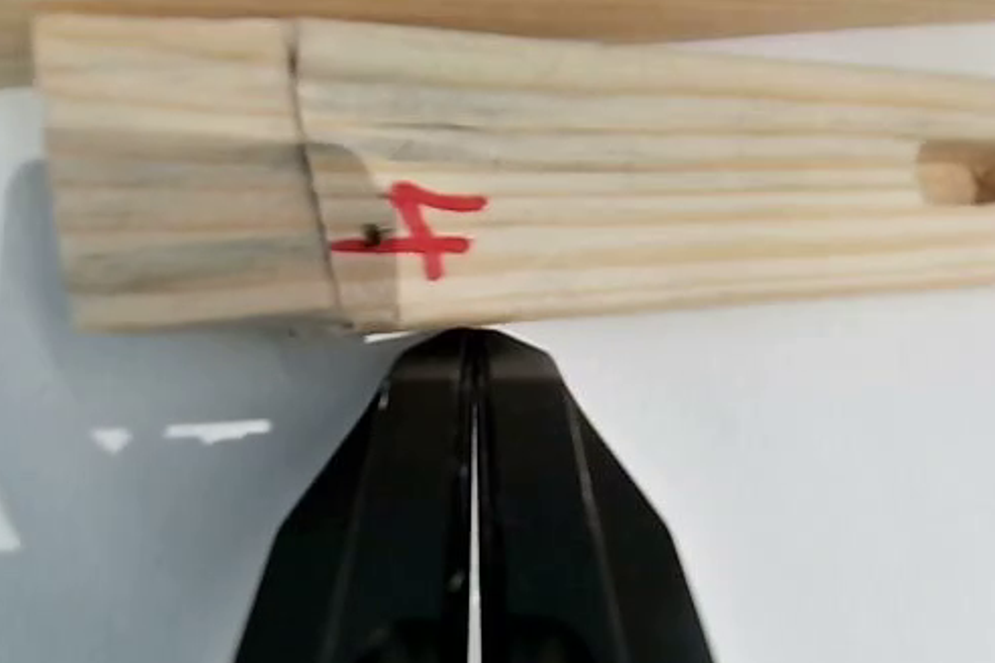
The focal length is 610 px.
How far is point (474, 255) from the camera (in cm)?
8.6
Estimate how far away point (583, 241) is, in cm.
9.1
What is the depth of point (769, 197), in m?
0.101
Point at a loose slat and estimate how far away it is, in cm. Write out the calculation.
Location: (638, 172)
Endpoints: (573, 313), (575, 43)
Size in the image = sqrt((575 - 573)**2 + (313 - 43)**2) = 270 px
True size ~ 3.9 cm
Distance = focal length * true size / size in the image = 610 * 3.9 / 270 = 8.8 cm
